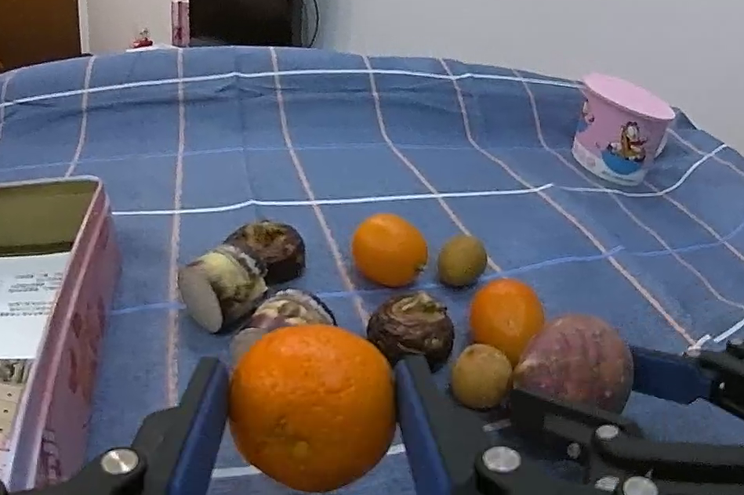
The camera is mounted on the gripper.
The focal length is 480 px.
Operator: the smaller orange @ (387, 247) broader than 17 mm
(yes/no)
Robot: Yes.
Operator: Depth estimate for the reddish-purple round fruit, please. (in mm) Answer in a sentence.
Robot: The reddish-purple round fruit has a depth from the camera of 147 mm.
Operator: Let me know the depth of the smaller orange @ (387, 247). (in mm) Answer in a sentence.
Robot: From the lens, the smaller orange @ (387, 247) is about 233 mm away.
